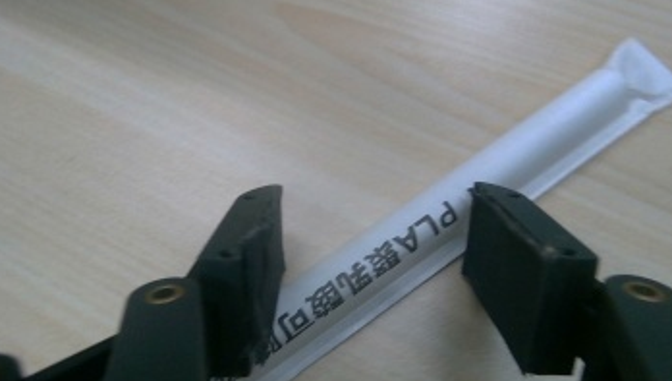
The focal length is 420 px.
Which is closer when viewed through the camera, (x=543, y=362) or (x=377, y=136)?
(x=543, y=362)

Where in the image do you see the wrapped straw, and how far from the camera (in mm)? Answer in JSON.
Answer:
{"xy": [468, 219], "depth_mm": 97}

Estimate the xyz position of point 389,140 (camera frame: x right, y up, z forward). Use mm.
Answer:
(16, 15, 127)

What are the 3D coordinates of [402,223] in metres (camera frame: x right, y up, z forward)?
(0.018, -0.009, 0.111)

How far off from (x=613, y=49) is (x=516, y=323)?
0.385ft

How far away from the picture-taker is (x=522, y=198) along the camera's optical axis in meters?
0.087

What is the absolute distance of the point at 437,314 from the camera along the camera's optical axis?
10.6 cm

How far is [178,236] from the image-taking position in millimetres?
115

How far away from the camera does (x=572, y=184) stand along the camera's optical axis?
12.0cm

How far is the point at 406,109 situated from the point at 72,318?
109 mm

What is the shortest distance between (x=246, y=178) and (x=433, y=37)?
8.1 centimetres

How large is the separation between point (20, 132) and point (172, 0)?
6.9cm

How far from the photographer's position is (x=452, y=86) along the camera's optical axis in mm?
136

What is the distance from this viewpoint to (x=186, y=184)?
12.2 cm

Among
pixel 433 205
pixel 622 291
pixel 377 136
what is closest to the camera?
pixel 622 291

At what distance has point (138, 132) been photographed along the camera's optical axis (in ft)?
0.426

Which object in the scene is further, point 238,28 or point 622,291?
point 238,28

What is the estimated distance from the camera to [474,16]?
14.9cm
